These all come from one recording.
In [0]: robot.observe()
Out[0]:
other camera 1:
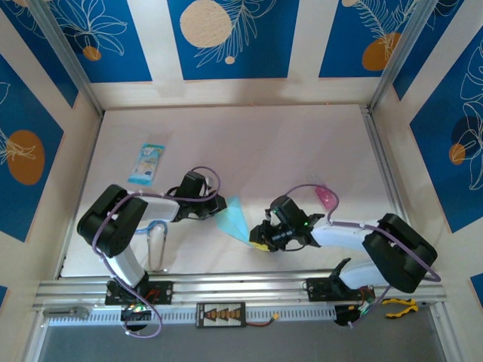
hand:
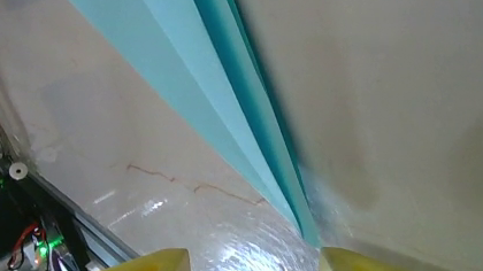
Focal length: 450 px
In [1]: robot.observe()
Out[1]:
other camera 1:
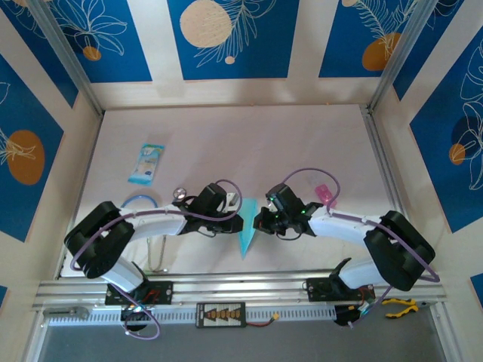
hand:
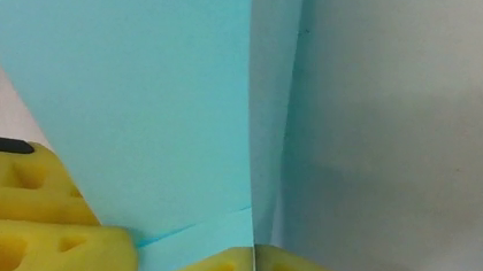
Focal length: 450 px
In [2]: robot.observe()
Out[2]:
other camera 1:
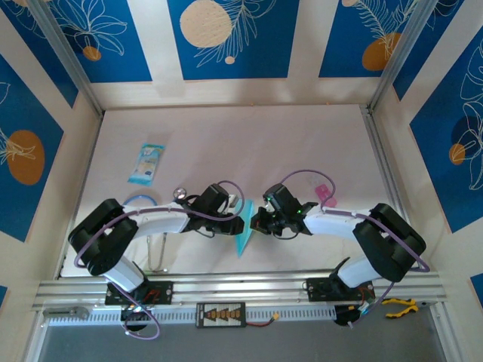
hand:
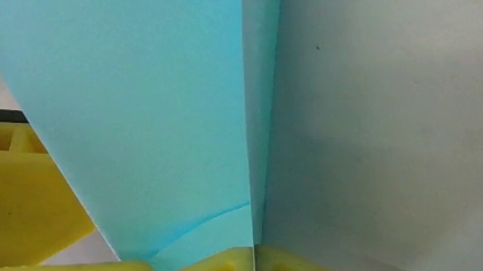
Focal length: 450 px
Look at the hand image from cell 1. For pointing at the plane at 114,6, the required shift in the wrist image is up.
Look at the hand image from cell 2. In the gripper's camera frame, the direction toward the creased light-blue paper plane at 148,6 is up.
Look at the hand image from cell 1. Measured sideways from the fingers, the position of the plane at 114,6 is 2.9 cm left.
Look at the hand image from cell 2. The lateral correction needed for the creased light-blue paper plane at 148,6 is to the left.
